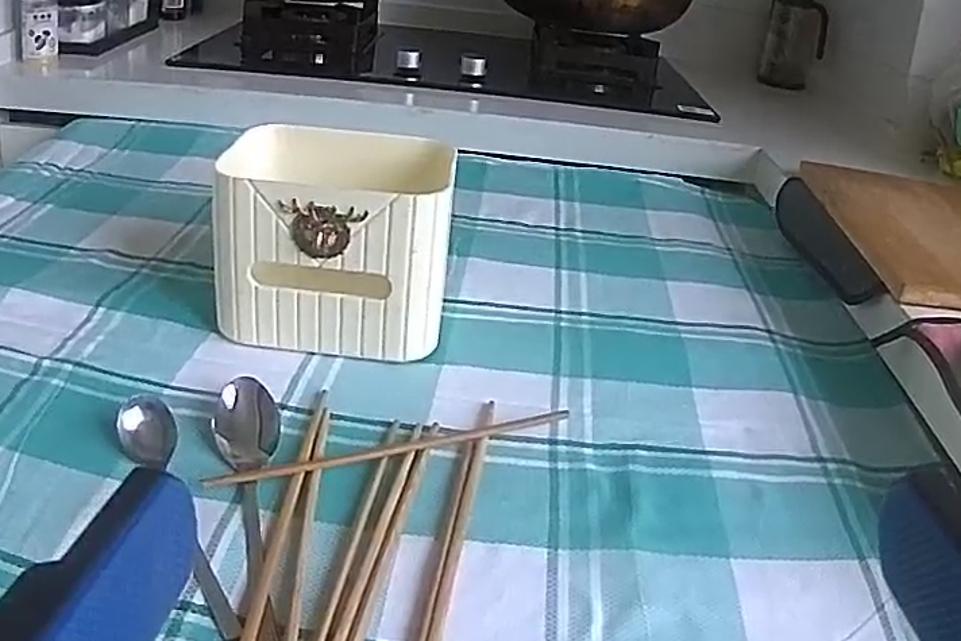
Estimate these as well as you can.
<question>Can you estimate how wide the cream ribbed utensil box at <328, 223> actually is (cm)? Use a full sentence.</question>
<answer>To fit around the cream ribbed utensil box at <328, 223>, the fingers should spread 15.9 cm.</answer>
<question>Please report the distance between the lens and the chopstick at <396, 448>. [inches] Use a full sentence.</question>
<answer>Measured from the camera, the chopstick at <396, 448> is 18.5 in away.</answer>
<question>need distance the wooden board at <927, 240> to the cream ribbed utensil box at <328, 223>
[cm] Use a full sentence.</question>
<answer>The cream ribbed utensil box at <328, 223> lies at a distance from the wooden board at <927, 240> of about 52.2 cm.</answer>
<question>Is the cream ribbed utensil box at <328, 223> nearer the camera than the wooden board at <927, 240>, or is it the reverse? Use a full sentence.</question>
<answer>Comparing the cream ribbed utensil box at <328, 223> and the wooden board at <927, 240>, the smaller distance from the camera belongs to the cream ribbed utensil box.</answer>
